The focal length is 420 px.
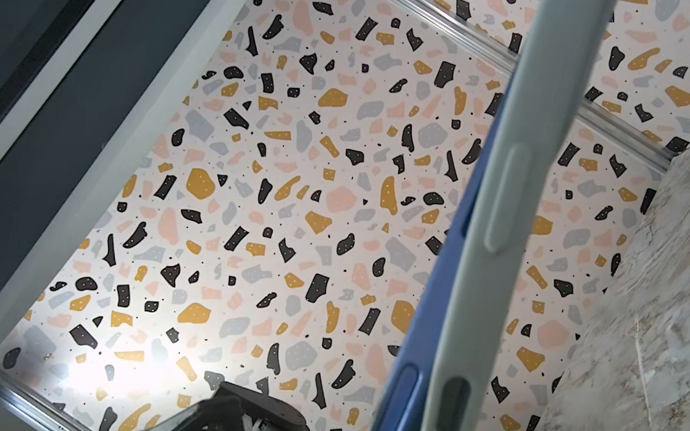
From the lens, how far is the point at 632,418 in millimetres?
397

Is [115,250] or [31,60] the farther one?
[31,60]

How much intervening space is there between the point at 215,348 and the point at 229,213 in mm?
255

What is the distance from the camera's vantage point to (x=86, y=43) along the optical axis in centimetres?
204.9

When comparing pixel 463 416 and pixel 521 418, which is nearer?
pixel 463 416

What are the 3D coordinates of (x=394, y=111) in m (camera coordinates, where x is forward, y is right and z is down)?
(0.908, 0.111, -0.200)

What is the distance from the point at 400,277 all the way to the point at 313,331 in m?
0.199

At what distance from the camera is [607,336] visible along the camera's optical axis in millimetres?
565

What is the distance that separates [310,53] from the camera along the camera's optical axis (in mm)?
971

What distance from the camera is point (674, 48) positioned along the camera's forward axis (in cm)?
59.6

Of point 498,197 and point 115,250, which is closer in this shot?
point 498,197

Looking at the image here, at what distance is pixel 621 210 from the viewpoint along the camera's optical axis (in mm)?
765

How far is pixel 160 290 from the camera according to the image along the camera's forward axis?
0.904m

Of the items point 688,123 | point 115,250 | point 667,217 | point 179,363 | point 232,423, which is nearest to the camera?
point 232,423

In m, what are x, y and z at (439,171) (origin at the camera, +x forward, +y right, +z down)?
(0.863, 0.200, -0.085)

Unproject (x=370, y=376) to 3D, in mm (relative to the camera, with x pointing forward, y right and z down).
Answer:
(788, 51, 294)

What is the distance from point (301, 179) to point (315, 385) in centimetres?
39.2

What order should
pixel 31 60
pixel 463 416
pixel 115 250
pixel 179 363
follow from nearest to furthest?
pixel 463 416
pixel 179 363
pixel 115 250
pixel 31 60

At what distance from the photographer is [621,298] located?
59.4 cm

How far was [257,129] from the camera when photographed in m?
0.959

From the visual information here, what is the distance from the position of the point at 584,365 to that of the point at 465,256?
2.222 feet

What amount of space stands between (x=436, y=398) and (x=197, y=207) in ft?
3.050

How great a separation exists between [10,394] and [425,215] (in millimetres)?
812
